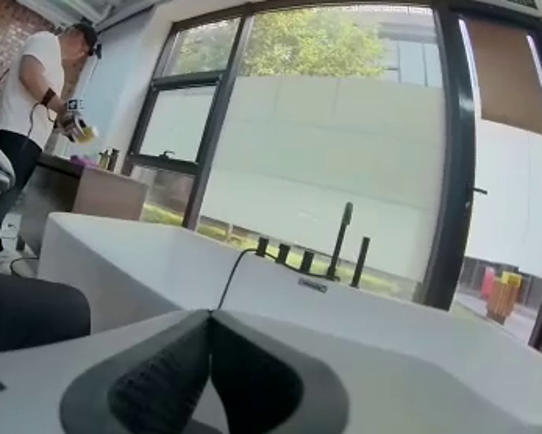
Q1. What depth does the camera see the spot at pixel (369, 52) at? Report lengths in metres.
A1. 1.46

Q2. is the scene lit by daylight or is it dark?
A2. It's bright, with daylight coming through the big windows.

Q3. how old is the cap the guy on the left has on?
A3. Can't tell the cap's age from a photo.

Q4. Along the viewing direction, how far away is the tub seen at (158, 259)? Report lengths in metres.
A4. 0.99

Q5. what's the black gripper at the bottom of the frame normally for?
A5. Grasping and holding objects.

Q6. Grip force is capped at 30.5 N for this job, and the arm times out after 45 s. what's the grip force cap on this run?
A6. Grip force is capped at 30.5 N.

